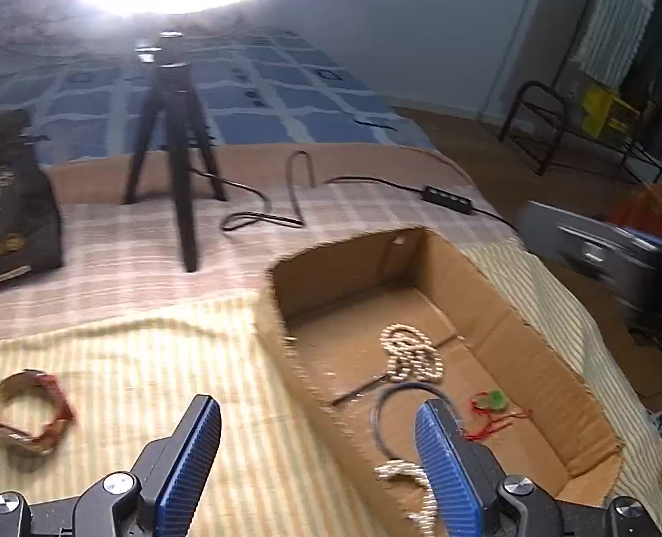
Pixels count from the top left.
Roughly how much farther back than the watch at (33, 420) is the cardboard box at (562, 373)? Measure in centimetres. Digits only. 6.3
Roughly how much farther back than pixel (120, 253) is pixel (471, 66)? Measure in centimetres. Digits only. 146.5
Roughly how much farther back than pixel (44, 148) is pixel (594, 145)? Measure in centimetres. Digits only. 176.1
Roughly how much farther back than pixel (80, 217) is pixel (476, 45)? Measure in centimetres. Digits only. 135.7
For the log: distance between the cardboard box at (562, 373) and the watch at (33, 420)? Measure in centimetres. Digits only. 38.5
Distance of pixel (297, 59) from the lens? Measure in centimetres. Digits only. 100.4
